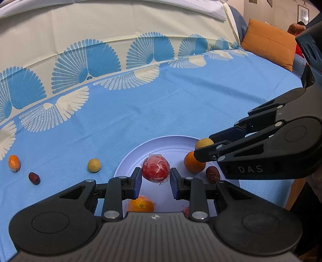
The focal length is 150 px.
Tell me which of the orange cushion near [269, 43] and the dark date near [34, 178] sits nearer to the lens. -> The dark date
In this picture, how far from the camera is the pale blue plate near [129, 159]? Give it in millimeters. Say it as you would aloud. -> Two hundred fifty-four millimetres
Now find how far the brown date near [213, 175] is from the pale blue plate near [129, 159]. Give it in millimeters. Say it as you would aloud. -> One hundred forty-four millimetres
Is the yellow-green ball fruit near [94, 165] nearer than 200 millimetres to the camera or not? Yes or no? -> No
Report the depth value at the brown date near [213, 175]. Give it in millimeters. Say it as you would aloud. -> Two hundred twenty-seven millimetres
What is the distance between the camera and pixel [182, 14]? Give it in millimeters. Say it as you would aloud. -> Six hundred one millimetres
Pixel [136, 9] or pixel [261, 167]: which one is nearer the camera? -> Pixel [261, 167]
